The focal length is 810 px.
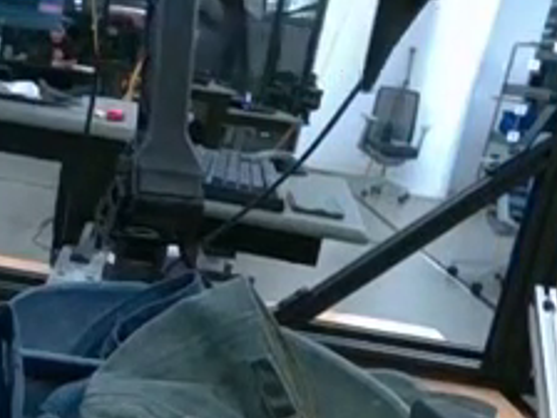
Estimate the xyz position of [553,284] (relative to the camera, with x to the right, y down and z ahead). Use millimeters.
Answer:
(244, 72, 811)

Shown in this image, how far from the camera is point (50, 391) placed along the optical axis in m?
0.496

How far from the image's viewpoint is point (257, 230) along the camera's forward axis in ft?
3.869

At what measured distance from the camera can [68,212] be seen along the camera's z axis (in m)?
1.158

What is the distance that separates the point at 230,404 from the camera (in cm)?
49.7

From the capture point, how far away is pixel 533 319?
31.13 inches

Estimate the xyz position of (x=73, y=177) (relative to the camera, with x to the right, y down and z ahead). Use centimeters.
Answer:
(-30.0, -4.7, 115.5)

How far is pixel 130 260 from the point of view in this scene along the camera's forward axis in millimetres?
777

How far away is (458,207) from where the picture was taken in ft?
2.666

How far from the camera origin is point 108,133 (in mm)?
1149

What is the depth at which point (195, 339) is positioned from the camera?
522mm

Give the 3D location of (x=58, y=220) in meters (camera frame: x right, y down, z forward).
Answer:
(-0.323, 0.014, 1.154)
